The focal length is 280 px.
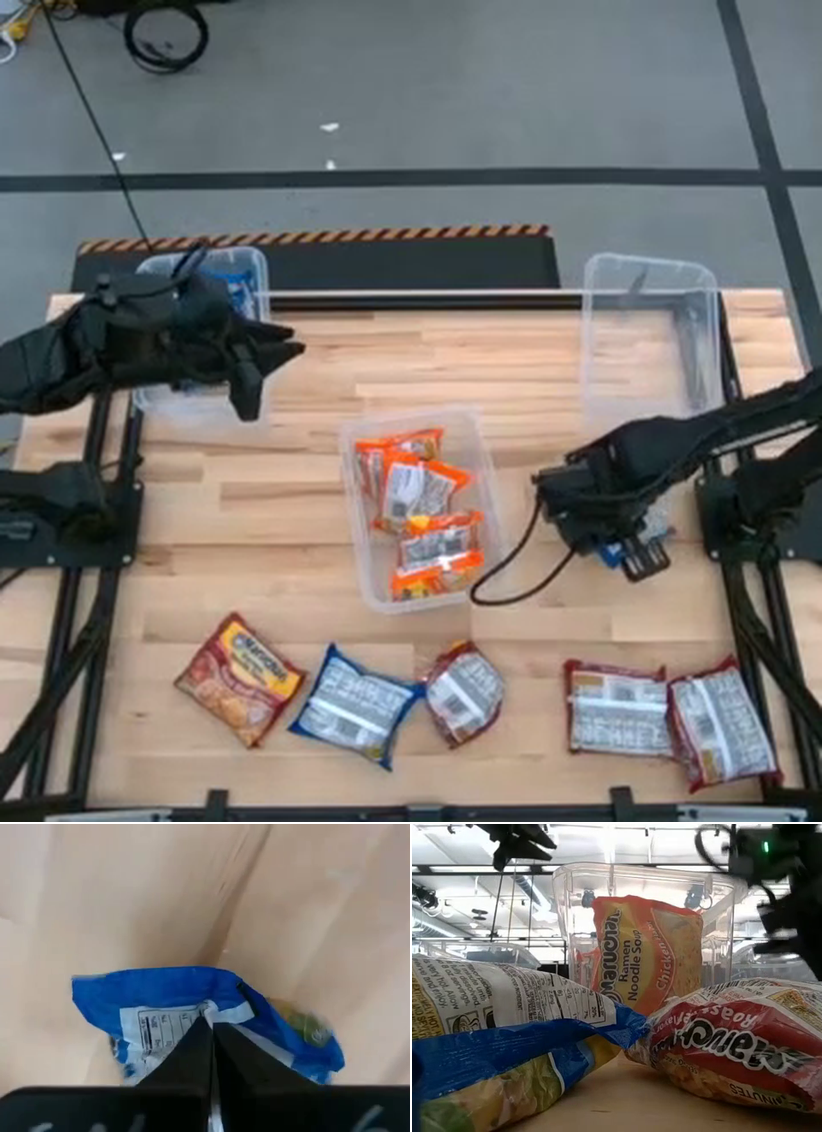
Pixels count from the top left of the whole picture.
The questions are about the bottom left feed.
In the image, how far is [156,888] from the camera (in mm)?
129

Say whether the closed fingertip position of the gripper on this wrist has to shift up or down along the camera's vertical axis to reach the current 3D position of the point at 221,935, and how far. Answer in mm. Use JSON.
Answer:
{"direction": "up", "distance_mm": 40}

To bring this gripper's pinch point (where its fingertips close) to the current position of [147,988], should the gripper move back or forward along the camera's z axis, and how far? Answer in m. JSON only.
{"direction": "forward", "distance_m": 0.021}

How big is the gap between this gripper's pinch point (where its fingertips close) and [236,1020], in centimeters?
2.5

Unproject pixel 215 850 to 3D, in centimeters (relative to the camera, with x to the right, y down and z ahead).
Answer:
(0.4, -5.6, 12.4)

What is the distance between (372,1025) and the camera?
0.160 meters

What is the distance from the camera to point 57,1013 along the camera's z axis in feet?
0.509

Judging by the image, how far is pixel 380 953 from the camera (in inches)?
5.66

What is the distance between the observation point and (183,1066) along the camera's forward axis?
0.066m

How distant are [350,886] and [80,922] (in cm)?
12.9

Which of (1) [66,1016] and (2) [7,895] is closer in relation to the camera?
(2) [7,895]

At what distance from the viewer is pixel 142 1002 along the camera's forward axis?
0.424 ft

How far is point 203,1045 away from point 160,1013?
53 millimetres

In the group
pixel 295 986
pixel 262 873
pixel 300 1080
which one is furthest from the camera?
pixel 295 986

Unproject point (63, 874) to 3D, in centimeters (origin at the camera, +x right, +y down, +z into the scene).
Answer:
(-6.7, -4.8, 12.6)

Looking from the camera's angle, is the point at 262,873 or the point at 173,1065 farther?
the point at 262,873

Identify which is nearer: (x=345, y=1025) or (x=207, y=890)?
(x=207, y=890)

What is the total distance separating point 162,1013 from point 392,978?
0.391 feet

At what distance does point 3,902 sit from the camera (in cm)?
13.0

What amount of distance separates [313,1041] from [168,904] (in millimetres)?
103

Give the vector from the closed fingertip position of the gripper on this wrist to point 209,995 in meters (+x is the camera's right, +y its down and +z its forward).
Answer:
(-0.001, -0.011, 0.024)

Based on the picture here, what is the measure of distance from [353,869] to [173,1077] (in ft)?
0.399

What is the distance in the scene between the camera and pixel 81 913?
0.133 metres

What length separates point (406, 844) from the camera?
0.410ft

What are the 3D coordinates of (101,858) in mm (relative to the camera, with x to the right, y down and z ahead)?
(-48, -54, 124)

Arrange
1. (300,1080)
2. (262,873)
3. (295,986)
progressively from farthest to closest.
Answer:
(295,986) → (262,873) → (300,1080)

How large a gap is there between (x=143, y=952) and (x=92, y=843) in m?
0.055
